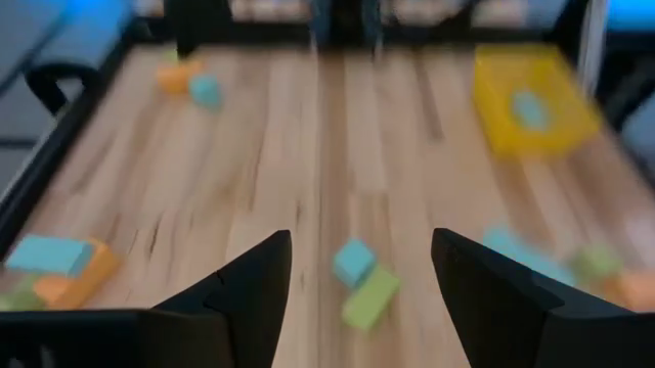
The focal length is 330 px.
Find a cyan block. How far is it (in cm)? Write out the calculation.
Location: (355, 257)
Endpoints: (339, 278), (367, 249)
Span in the image = sqrt((367 - 339)**2 + (278 - 249)**2) = 40 px
Actual span ~ 3.9 cm
Distance from the camera = focal length * actual span / span in the image = 330 * 3.9 / 40 = 32.2 cm
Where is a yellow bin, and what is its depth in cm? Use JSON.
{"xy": [515, 67], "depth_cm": 47.1}
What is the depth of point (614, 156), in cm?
43.2
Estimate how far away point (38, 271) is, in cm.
28.9
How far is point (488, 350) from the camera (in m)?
0.075
